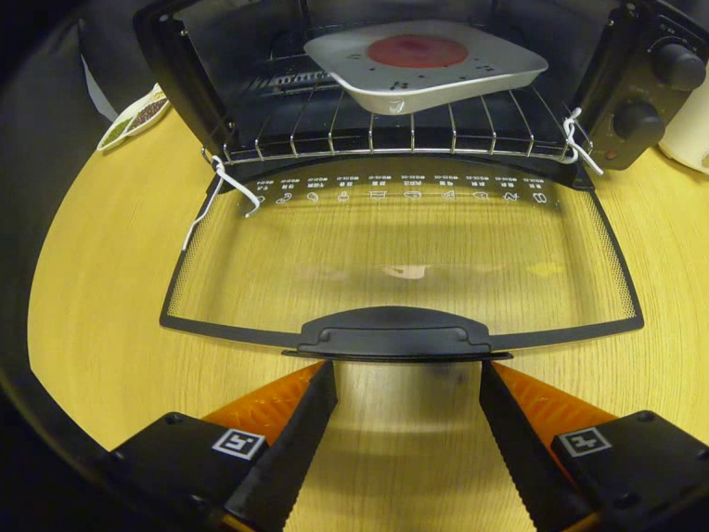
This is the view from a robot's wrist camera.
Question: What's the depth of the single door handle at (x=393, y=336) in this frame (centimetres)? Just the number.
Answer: 11.4

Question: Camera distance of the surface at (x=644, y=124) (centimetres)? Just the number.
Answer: 9.6

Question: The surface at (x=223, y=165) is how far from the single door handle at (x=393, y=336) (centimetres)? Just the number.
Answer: 17.9

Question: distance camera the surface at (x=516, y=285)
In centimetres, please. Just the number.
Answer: 15.5

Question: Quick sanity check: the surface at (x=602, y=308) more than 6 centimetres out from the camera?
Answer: Yep

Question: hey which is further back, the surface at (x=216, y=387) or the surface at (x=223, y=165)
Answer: surface at (x=223, y=165)

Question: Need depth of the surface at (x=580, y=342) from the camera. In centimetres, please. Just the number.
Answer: 13.0

